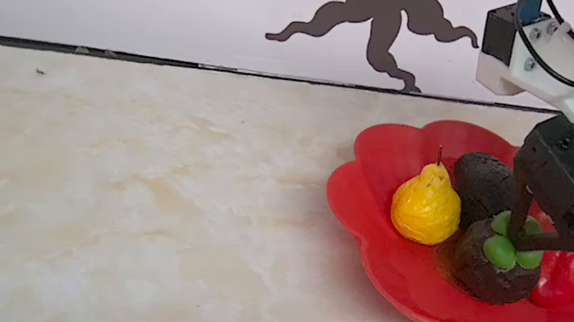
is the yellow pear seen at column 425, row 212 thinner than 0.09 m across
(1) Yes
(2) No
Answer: 1
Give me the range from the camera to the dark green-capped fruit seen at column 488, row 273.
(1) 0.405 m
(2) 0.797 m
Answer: 1
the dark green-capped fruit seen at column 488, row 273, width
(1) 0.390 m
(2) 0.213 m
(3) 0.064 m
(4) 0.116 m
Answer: 3
